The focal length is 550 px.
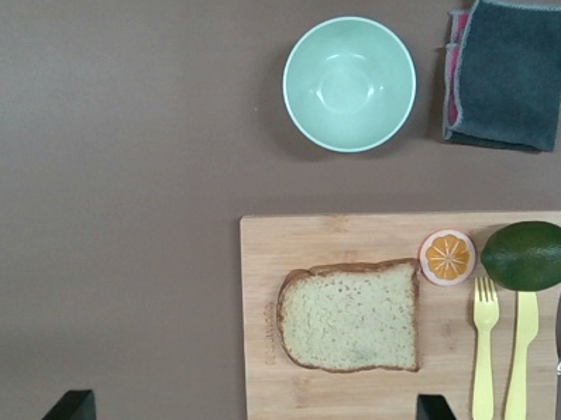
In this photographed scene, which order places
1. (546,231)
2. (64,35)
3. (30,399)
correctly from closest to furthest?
1. (546,231)
2. (64,35)
3. (30,399)

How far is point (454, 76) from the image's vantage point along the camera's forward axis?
519 millimetres

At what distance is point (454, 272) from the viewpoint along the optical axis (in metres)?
0.549

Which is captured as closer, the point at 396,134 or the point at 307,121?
the point at 307,121

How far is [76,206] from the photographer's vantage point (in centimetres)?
56.7

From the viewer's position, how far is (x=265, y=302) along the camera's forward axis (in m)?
0.561

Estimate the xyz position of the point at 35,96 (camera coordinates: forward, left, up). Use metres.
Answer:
(0.555, 0.246, 0.114)

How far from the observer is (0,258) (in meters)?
0.576

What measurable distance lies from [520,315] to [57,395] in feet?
1.636

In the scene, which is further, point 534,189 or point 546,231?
point 534,189

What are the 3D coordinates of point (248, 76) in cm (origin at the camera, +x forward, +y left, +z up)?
(54.6, 3.1, 13.3)

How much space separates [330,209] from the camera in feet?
1.840

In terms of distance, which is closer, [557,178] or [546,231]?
[546,231]

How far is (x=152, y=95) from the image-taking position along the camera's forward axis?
55.1 centimetres

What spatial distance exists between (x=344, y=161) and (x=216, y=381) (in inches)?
10.65

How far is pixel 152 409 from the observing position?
0.591 meters

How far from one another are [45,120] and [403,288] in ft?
1.306

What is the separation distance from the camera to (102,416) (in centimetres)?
59.4

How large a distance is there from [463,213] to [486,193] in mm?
35

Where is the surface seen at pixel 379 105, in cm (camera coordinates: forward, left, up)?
(52.3, -9.6, 10.1)

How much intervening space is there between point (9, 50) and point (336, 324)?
42.8 cm

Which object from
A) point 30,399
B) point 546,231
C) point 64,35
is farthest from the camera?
point 30,399

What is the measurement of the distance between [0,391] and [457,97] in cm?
56.4
